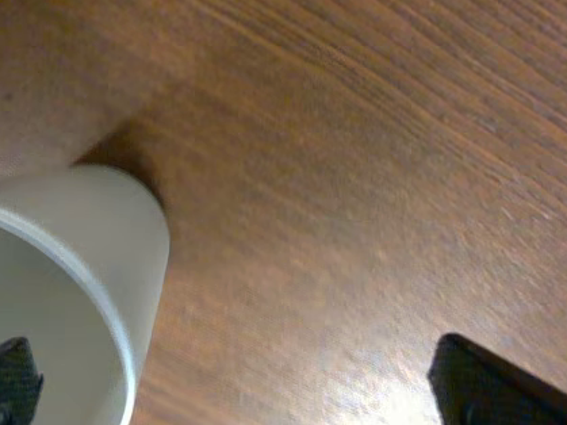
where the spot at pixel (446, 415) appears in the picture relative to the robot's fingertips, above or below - below
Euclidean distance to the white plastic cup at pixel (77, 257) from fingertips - 40 mm
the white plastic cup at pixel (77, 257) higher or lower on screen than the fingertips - higher
